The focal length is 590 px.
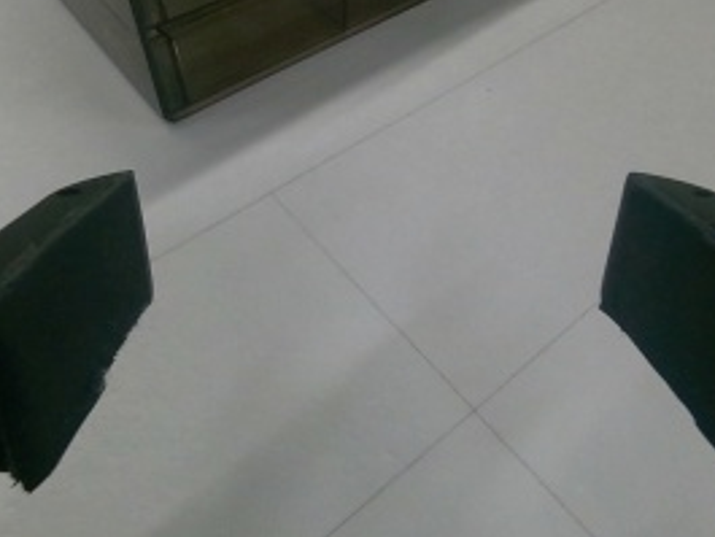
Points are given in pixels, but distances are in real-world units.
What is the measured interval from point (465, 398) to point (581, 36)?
163 millimetres

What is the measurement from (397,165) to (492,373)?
77mm

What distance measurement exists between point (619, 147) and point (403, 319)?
0.339 ft

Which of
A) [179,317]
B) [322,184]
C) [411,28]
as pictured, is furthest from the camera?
[411,28]

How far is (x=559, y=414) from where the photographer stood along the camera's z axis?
0.15m

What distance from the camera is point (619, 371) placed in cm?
16.0

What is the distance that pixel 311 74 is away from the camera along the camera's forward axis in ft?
0.72

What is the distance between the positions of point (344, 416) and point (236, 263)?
57 millimetres

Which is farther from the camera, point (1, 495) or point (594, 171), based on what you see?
point (594, 171)

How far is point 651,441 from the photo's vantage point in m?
0.15

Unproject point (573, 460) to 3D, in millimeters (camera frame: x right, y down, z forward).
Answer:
(53, 47, 147)

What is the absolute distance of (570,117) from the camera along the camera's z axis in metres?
0.21

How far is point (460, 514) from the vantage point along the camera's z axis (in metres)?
0.14

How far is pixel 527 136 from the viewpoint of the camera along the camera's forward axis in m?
0.21

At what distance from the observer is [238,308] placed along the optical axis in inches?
6.54

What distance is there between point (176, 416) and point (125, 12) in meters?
0.12

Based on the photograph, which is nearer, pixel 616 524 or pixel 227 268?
pixel 616 524

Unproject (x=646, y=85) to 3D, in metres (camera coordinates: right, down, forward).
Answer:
(0.108, -0.069, 0.222)

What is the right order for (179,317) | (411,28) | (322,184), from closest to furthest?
(179,317) → (322,184) → (411,28)

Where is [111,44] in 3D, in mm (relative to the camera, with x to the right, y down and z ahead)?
(-88, -81, 205)

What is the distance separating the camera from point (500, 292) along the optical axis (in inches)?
6.78

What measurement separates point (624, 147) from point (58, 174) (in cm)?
19.3
